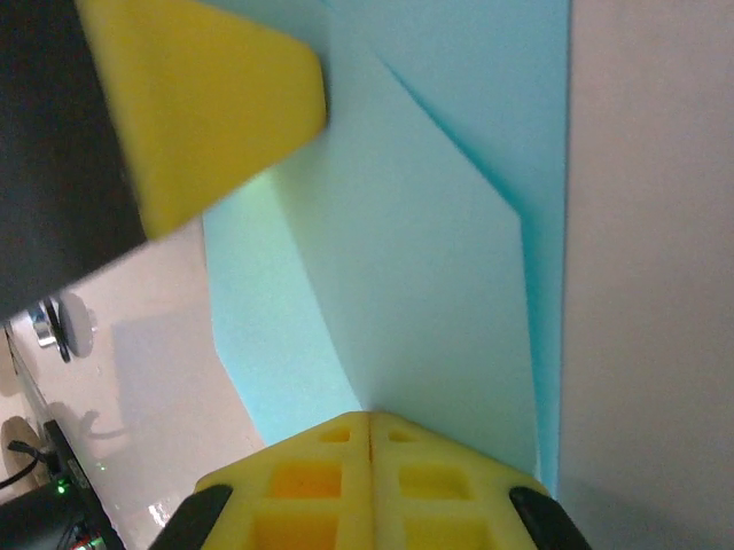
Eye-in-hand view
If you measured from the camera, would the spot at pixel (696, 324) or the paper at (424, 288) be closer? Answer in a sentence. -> The spot at pixel (696, 324) is nearer the lens.
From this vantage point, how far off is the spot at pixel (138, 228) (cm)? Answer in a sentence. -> It's roughly 6.3 cm from the lens.
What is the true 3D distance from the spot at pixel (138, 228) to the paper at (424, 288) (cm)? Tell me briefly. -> Roughly 4.5 cm in a straight line.
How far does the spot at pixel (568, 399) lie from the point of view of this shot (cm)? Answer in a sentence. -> I'd estimate 6.4 cm.
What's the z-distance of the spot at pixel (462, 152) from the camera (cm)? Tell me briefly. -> Depth: 6.6 cm.
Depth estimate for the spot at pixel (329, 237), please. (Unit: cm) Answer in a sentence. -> The depth is 9.2 cm.
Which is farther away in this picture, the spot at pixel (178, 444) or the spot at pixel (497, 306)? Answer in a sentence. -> I'd go with the spot at pixel (178, 444).
